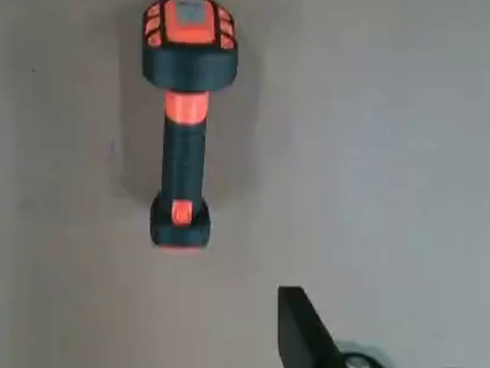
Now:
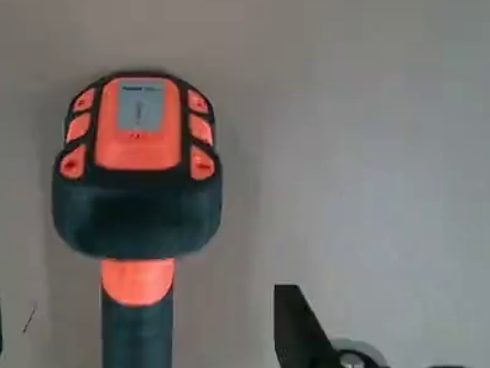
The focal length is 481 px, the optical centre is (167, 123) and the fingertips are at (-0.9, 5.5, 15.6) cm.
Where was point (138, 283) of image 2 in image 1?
[187, 109]
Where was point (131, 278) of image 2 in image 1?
[183, 105]
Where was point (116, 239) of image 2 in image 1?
[177, 78]
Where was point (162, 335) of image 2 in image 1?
[199, 146]
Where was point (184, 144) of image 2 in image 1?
[217, 32]
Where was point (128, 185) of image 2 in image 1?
[185, 49]
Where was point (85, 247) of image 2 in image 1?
[160, 83]
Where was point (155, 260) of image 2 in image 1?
[197, 94]
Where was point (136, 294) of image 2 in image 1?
[185, 116]
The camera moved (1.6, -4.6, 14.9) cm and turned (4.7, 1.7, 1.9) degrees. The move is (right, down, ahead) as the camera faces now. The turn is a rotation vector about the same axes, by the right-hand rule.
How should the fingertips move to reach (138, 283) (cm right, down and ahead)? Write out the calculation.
Same point in image 1: (187, 109)
Lens distortion: small
Corrected for the turn = (187, 109) rotated by (-4.7, -1.7, -1.9) degrees = (173, 148)
Shift in y = 148 - 283 = -135 px
Pixels from centre = 148 - 123 = 25 px
Depth = (focal length · move down - pixels from centre · move ahead) / shift = (481 · (-4.6) - 25 · 14.9) / (-135) = (-2212.6 - 372.5) / (-135) = -2585.1 / (-135) = 19.1 cm
Right of the camera = (x - centre x) · depth / focal length = (138 - 167) · 19.1 / 481 = -1.2 cm
Down from the camera = (y - centre y) · depth / focal length = (283 - 123) · 19.1 / 481 = 6.4 cm
From the fingertips = (right, down, depth) - fingertips = (-1.2, 6.4, 19.1) - (-0.9, 5.5, 15.6) = (-0.3, 0.9, 3.5) cm
Between the fingers? no
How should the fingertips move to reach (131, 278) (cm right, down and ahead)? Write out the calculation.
Same point in image 1: (183, 105)
Lens distortion: small
Corrected for the turn = (183, 105) rotated by (-4.7, -1.7, -1.9) degrees = (169, 144)
Shift in y = 144 - 278 = -134 px
Pixels from centre = 144 - 123 = 21 px
Depth = (focal length · move down - pixels from centre · move ahead) / shift = (481 · (-4.6) - 21 · 14.9) / (-134) = (-2212.6 - 312.9) / (-134) = -2525.5 / (-134) = 18.8 cm
Right of the camera = (x - centre x) · depth / focal length = (131 - 167) · 18.8 / 481 = -1.4 cm
Down from the camera = (y - centre y) · depth / focal length = (278 - 123) · 18.8 / 481 = 6.1 cm
From the fingertips = (right, down, depth) - fingertips = (-1.4, 6.1, 18.8) - (-0.9, 5.5, 15.6) = (-0.5, 0.6, 3.2) cm
Between the fingers? no
